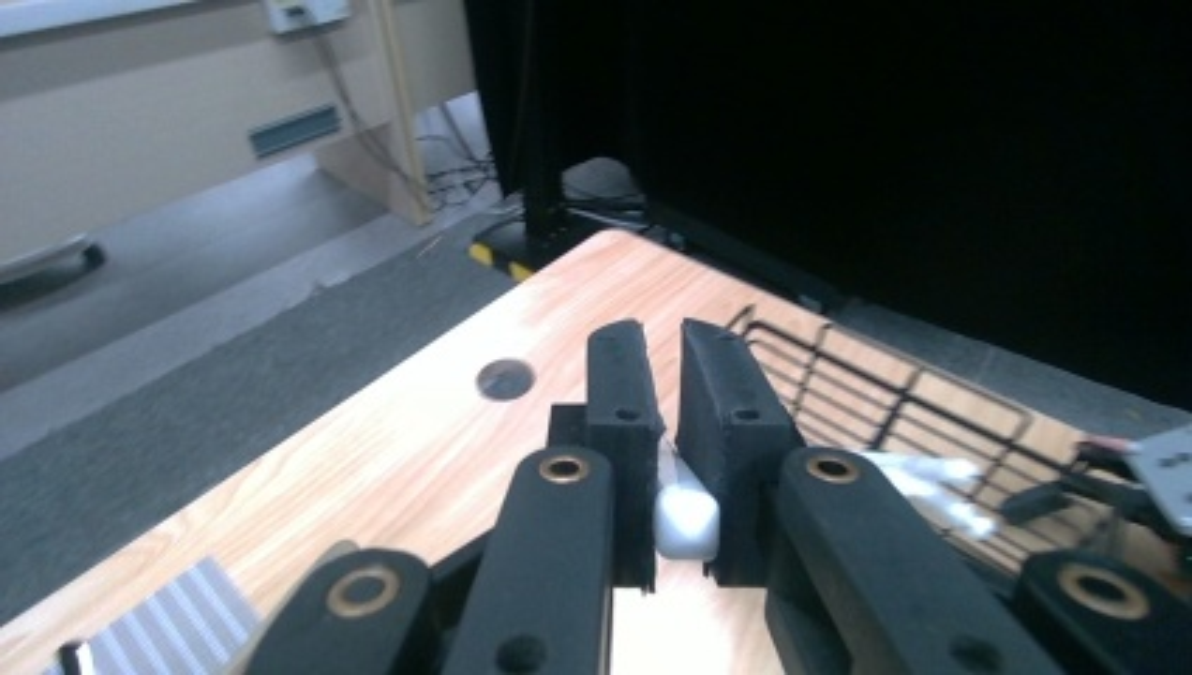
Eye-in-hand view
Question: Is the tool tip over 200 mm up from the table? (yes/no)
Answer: yes

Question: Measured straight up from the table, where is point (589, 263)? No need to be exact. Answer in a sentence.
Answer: It's 0 mm up.

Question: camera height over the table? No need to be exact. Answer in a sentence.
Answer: It's 383 mm up.

